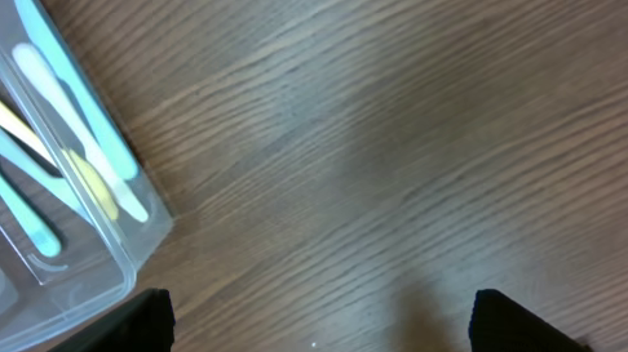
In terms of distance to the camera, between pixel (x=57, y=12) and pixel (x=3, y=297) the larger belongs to pixel (x=3, y=297).
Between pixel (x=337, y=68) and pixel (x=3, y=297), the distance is three hundred ninety-four millimetres.
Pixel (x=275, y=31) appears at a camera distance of three hundred twenty-four millimetres.
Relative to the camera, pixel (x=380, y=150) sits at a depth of three hundred forty-three millimetres.
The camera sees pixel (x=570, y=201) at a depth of three hundred forty-one millimetres.
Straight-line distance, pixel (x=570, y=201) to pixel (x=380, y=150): one hundred sixty-one millimetres.
